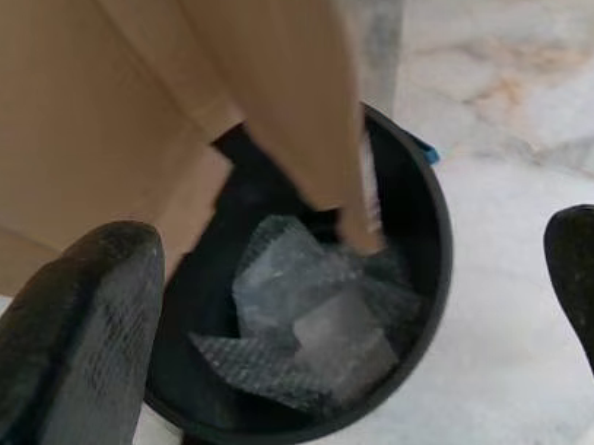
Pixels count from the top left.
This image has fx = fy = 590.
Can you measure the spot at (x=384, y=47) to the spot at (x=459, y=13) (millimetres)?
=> approx. 108 mm
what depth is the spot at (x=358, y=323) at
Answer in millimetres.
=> approx. 576 mm
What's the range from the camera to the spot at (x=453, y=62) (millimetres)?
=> approx. 769 mm
